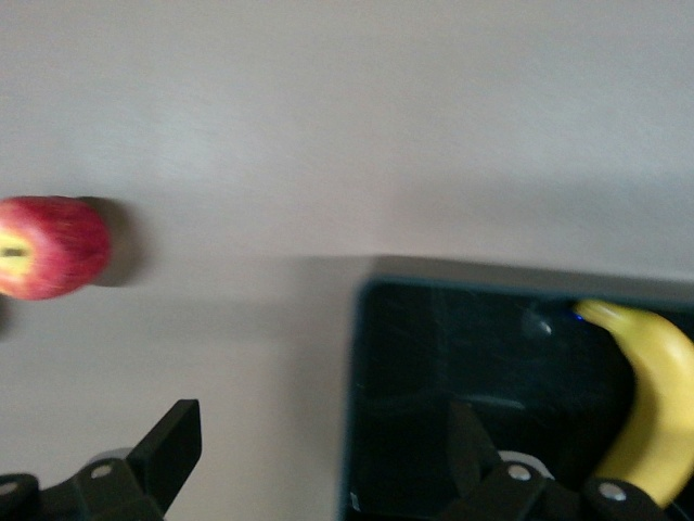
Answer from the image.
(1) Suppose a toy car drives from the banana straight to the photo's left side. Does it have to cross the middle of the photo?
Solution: yes
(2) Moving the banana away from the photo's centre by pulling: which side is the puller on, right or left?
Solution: right
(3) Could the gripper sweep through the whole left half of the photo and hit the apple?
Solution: yes
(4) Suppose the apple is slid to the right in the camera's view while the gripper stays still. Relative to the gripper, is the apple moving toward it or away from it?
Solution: toward it
